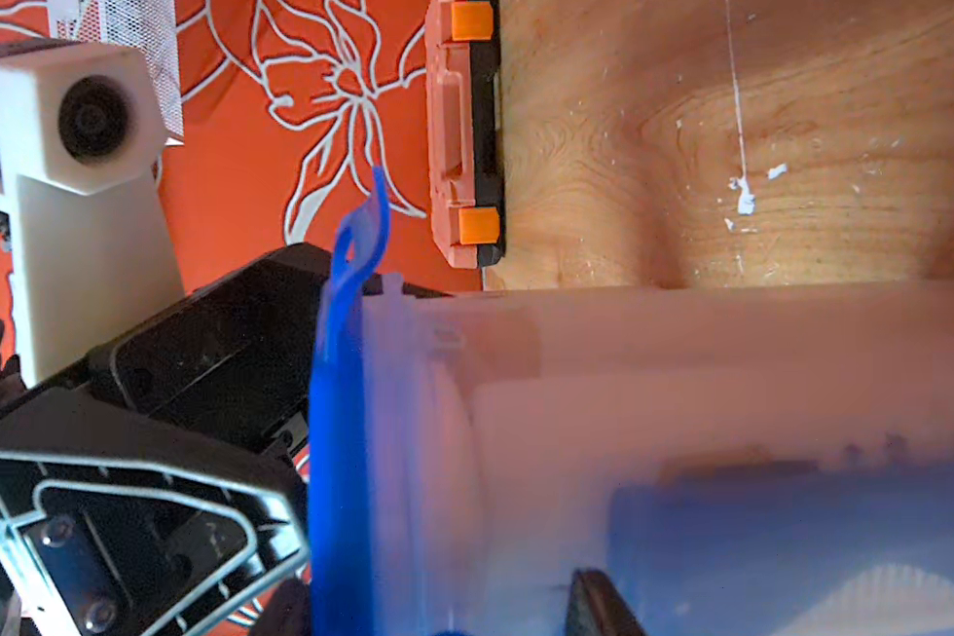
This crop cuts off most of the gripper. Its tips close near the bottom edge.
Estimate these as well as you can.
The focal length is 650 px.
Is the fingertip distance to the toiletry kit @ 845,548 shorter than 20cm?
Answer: yes
